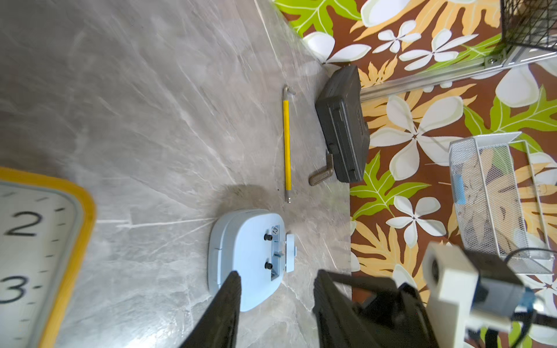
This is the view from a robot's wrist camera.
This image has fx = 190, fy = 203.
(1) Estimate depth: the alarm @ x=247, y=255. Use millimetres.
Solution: 195 millimetres.
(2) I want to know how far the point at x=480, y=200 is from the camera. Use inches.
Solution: 17.1 inches.
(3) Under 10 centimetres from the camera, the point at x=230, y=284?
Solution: Yes.
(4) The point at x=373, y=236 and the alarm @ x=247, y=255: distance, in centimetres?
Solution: 58.9 centimetres.
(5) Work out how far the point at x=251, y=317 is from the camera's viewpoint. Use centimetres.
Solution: 25.2 centimetres.
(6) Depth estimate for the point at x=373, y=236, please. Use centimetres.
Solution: 65.1 centimetres.
